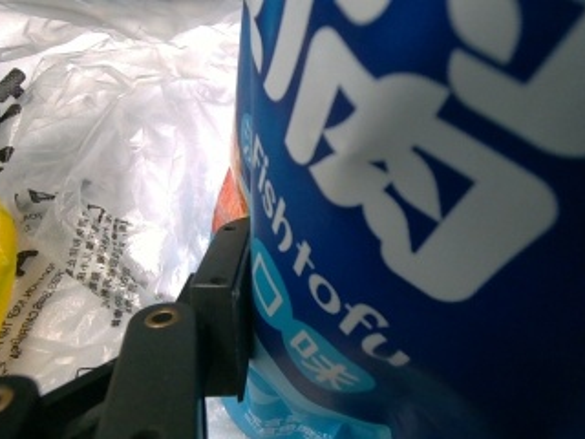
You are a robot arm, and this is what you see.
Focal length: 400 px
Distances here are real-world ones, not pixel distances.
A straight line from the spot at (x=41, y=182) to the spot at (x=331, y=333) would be 0.169 meters long.
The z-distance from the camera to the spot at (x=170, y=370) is 0.061 meters.
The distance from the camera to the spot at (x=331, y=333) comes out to 0.061 meters.
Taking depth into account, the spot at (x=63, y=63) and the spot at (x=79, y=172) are 0.048 meters apart.
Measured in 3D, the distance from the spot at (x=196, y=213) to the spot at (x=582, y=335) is 0.170 meters.
